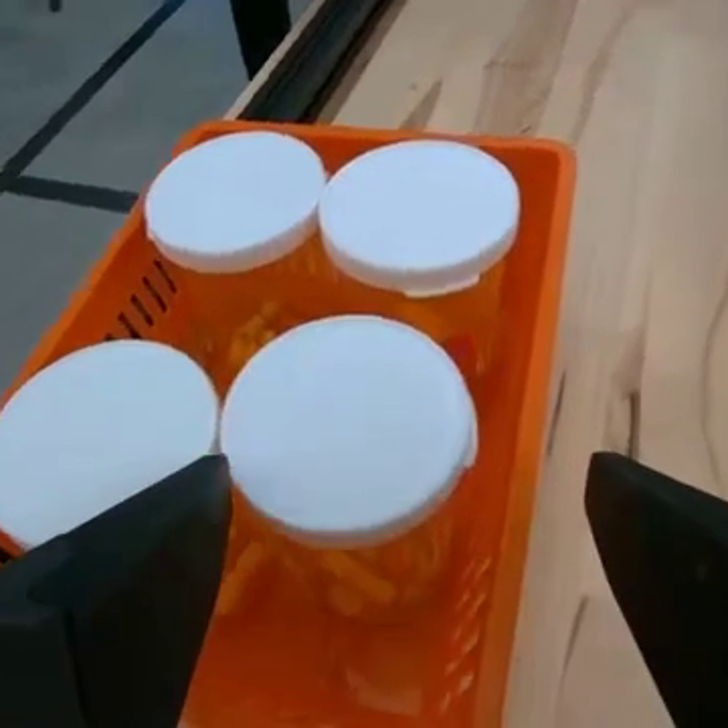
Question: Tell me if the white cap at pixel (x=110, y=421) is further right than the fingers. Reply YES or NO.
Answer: NO.

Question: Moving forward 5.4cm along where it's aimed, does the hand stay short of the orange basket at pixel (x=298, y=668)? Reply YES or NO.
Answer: NO.

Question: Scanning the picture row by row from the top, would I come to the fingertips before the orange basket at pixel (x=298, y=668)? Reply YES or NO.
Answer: YES.

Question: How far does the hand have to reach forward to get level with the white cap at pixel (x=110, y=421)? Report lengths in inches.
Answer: About 0.5in.

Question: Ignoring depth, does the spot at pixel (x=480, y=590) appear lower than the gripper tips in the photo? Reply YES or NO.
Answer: YES.

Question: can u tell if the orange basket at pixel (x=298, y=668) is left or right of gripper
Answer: Left.

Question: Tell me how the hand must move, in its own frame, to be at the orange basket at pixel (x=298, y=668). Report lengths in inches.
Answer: Left 0.9in, down 2.5in, forward 1.0in.

